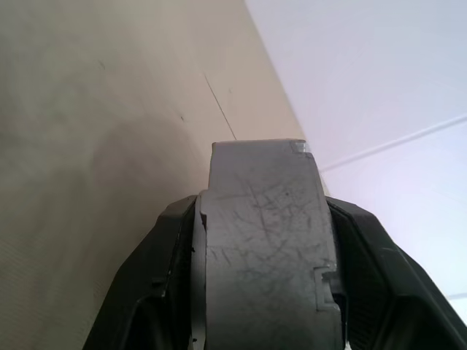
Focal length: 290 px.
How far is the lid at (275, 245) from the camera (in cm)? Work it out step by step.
Real size: about 3.0 cm
Endpoints: (205, 249), (334, 243)
Apparent size = sqrt((334 - 205)^2 + (249 - 243)^2) = 129 px
Depth = focal length * real size / apparent size = 290 * 3.0 / 129 = 6.7 cm
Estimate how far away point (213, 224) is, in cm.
7.0
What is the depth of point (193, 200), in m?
0.091
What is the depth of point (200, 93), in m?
0.224
